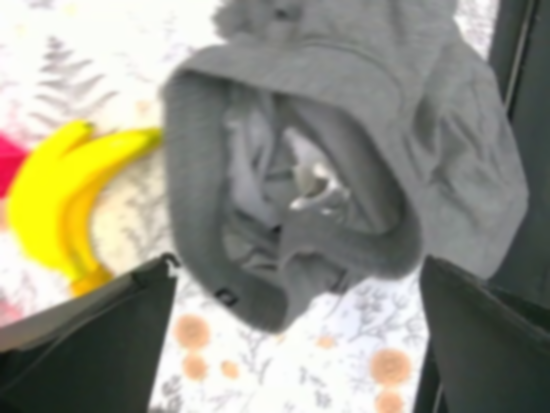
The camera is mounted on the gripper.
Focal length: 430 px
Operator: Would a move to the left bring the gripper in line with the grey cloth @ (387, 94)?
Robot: No.
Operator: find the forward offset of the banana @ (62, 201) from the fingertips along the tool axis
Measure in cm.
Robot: 15.5cm along the approach axis.
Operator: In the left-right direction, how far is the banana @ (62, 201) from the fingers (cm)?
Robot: About 20.1cm to the left, I think.
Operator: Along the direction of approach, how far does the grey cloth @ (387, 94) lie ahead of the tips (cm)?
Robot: Around 13.6cm to go.
